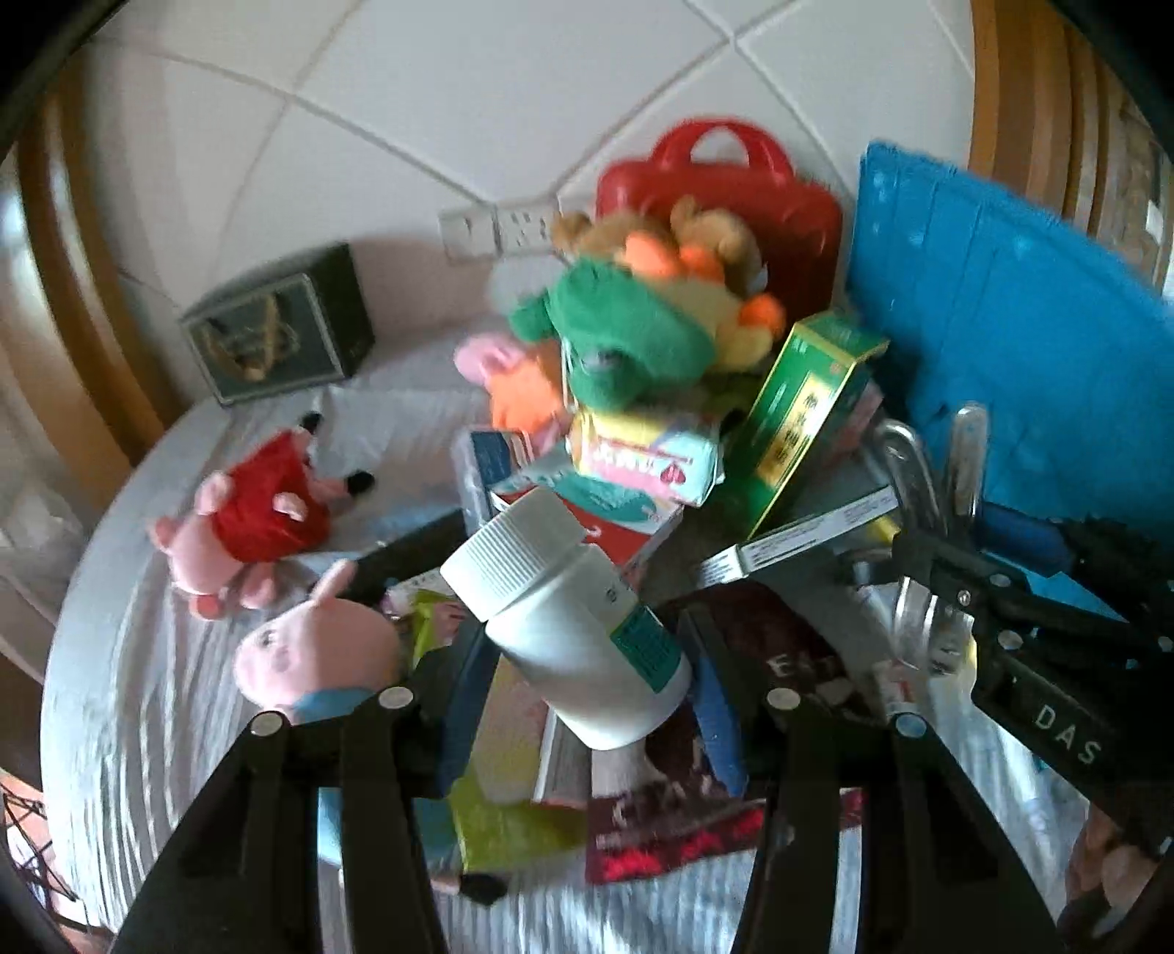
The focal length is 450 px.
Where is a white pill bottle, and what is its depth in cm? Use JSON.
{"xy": [548, 594], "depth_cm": 9.0}
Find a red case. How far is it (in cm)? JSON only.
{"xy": [792, 216], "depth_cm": 39.3}
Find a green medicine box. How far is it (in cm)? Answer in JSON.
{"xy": [817, 379], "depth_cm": 25.6}
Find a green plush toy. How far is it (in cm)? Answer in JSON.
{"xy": [633, 346], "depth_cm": 24.4}
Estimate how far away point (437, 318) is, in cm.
62.0
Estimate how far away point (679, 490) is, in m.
0.259
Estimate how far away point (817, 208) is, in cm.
38.7
